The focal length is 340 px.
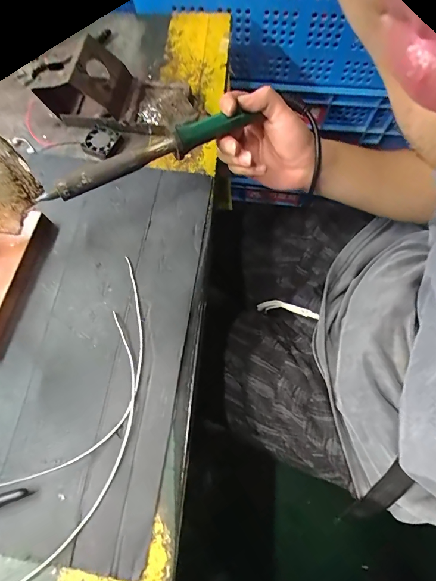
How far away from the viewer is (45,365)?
1.131 ft

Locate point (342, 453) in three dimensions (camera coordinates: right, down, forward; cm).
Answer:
(13.5, 17.7, 36.9)

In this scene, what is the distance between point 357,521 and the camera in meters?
0.96

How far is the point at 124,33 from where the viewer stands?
50.6 centimetres

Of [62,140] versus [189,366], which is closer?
[189,366]

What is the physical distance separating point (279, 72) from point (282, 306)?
0.45 meters

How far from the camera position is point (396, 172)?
38.5 cm

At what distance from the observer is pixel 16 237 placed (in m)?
0.37

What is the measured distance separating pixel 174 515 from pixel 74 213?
0.32 metres

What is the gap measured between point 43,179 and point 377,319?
427 mm

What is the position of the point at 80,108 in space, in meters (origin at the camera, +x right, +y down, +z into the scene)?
(-0.185, -0.244, 0.457)

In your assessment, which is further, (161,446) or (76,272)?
(76,272)

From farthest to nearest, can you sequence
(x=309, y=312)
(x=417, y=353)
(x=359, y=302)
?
(x=309, y=312), (x=359, y=302), (x=417, y=353)

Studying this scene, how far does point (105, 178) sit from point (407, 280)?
1.105ft

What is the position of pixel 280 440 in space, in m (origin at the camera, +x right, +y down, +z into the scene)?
(0.078, 0.187, 0.425)

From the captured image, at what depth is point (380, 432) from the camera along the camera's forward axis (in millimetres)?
331

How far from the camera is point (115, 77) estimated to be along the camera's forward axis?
0.40 metres

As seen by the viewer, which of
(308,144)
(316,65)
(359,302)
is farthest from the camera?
(316,65)

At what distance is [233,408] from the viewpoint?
450 mm

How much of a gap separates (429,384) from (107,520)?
11.39 inches

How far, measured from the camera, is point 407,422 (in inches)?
10.36

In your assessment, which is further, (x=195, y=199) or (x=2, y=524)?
(x=195, y=199)

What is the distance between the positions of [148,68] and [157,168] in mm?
182
